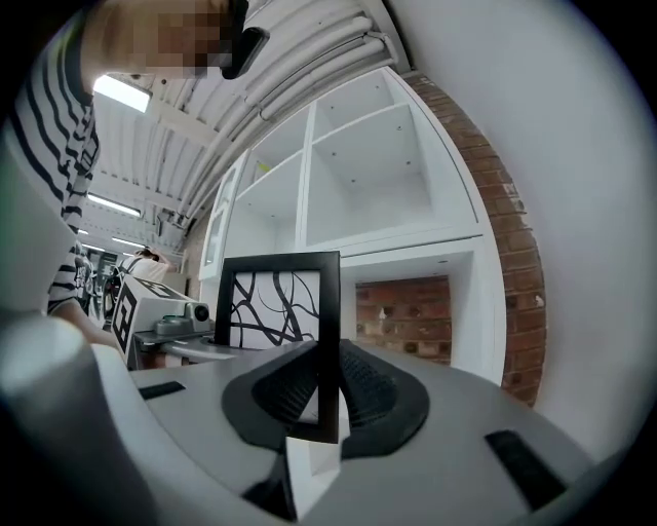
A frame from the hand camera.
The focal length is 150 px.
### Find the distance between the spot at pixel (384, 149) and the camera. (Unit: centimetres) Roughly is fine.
36 cm

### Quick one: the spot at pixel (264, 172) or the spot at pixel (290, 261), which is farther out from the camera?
the spot at pixel (264, 172)

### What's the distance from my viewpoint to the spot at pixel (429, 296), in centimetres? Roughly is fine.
41 cm

